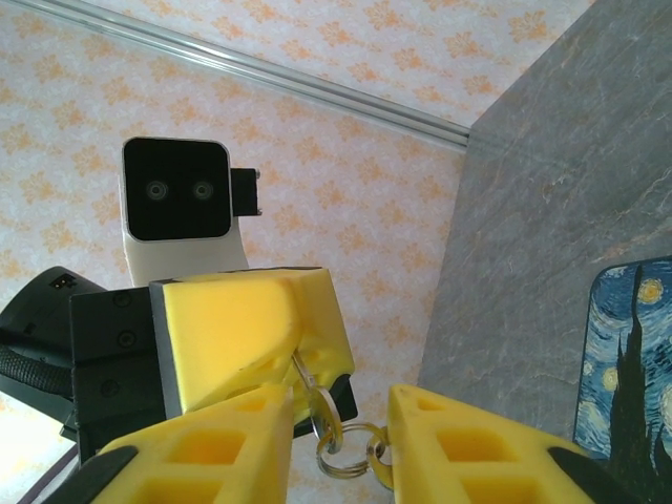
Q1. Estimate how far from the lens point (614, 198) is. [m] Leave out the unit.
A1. 0.34

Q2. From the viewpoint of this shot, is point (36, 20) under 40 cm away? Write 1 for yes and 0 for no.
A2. 0

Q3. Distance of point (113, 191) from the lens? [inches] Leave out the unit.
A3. 29

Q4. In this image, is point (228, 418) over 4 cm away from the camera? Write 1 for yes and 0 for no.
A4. 1

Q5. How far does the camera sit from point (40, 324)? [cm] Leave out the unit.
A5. 20

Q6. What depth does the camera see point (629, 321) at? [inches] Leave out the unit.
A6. 8

